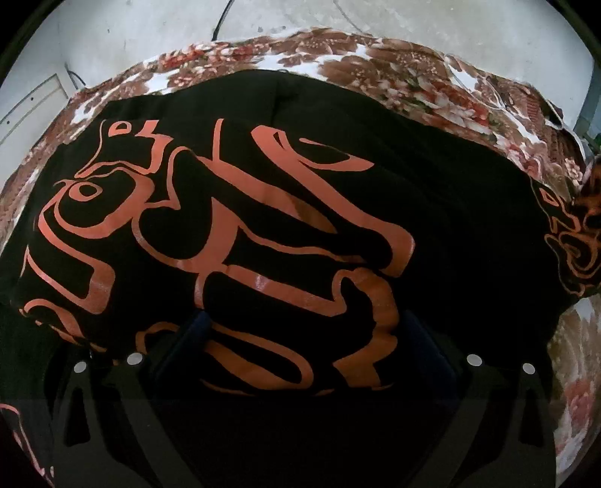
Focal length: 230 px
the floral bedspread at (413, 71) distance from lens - 35 cm
